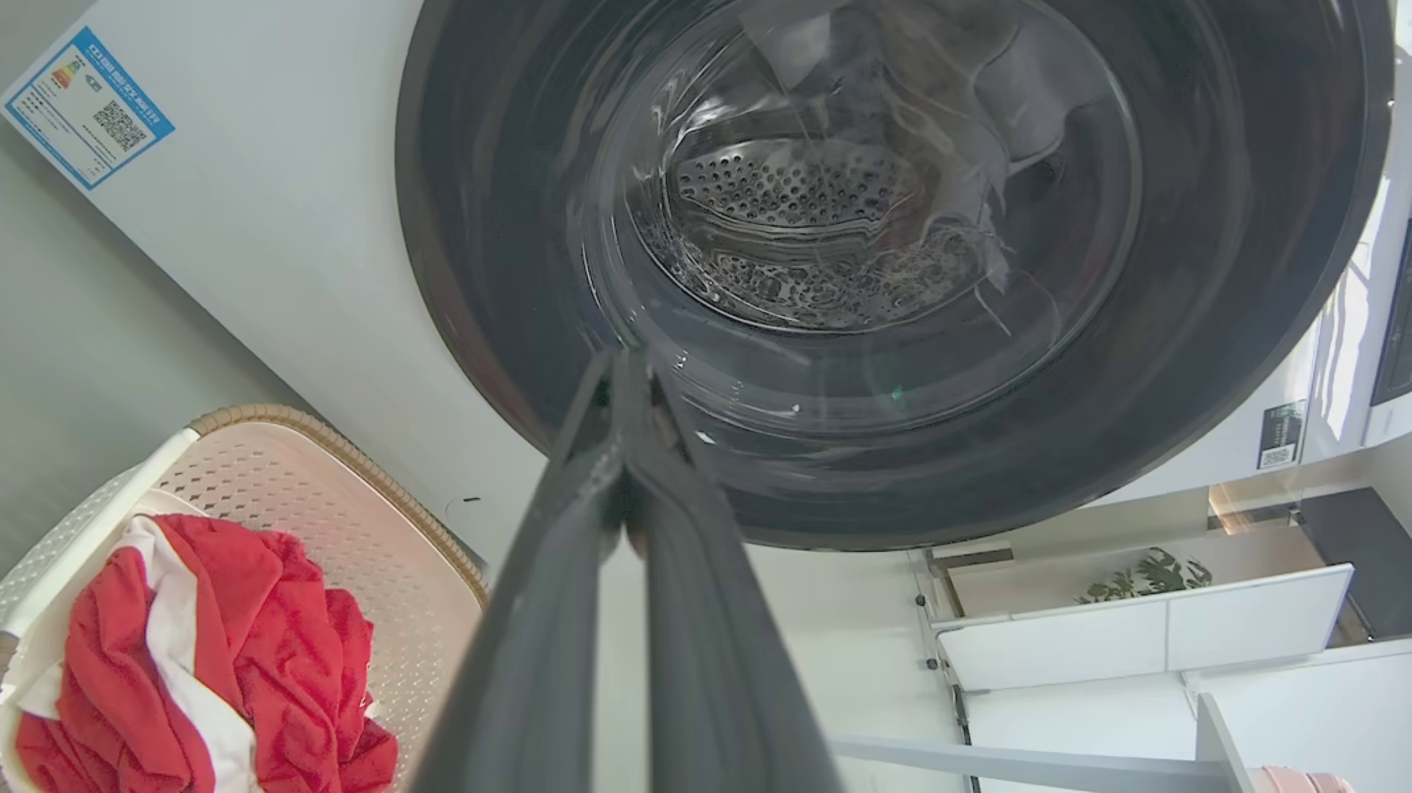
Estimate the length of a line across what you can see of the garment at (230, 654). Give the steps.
True size: about 18.3 cm
Opposite edges: (65, 654), (369, 654)
Apparent size = 369 - 65 = 304 px
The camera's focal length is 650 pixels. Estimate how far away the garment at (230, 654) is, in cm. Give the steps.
Distance = focal length * true size / apparent size = 650 * 18.3 / 304 = 39.1 cm
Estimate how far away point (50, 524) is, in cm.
38.6
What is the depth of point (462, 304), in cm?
40.2
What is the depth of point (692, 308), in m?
0.45
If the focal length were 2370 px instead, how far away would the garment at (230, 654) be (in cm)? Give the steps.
Distance = focal length * true size / apparent size = 2370 * 18.3 / 304 = 142.7 cm
